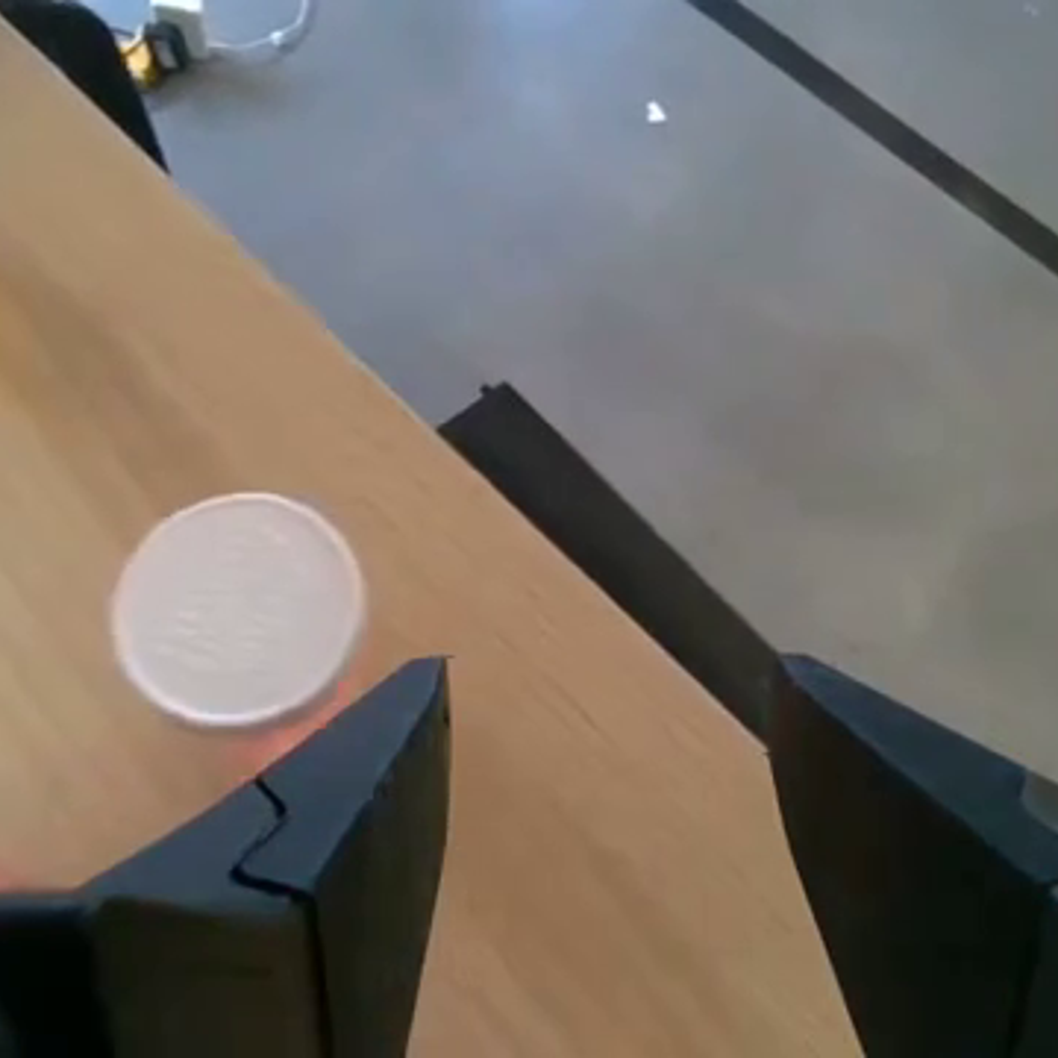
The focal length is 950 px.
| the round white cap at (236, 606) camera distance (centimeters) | 10 |
